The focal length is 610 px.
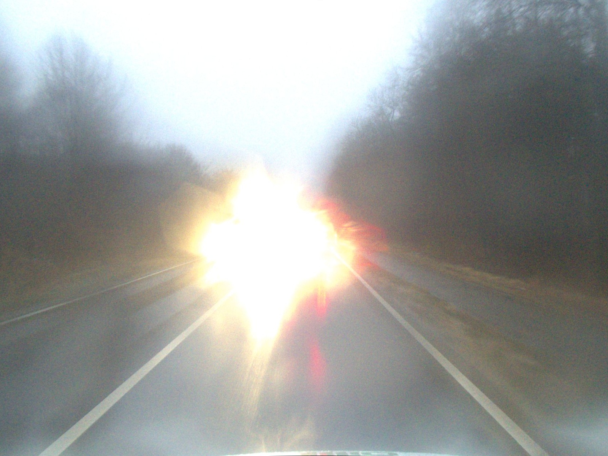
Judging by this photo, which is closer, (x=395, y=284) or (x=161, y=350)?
(x=161, y=350)

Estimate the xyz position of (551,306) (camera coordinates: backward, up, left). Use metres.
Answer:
(-12.62, -1.55, -5.14)

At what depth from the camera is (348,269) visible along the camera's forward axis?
21.3 meters

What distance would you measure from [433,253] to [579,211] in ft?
71.3

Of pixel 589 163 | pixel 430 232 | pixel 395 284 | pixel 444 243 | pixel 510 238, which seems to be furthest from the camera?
pixel 430 232

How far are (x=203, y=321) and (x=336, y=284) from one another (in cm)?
1191

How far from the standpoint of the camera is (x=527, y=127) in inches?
1142

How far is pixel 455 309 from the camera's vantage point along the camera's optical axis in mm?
11268

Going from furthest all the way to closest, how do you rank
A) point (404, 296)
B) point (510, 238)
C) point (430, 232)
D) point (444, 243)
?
point (430, 232) > point (444, 243) > point (510, 238) > point (404, 296)

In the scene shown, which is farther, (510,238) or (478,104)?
(510,238)

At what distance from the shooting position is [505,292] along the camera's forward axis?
52.0ft

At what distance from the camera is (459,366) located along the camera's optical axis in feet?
22.1

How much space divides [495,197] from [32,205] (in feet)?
73.8

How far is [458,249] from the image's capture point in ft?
122

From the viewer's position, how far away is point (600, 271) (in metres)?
19.1

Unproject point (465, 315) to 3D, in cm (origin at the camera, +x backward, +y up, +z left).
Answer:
(-1067, -146, -282)

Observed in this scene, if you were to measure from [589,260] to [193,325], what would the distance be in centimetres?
1529

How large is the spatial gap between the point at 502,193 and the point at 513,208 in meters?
0.91

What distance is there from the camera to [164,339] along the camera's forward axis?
25.9 ft

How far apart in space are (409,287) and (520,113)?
14954 mm

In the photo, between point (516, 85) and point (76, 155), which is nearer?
point (516, 85)

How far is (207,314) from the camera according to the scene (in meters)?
10.6

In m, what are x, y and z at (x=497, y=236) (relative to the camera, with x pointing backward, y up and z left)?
(-29.76, -0.39, -9.47)
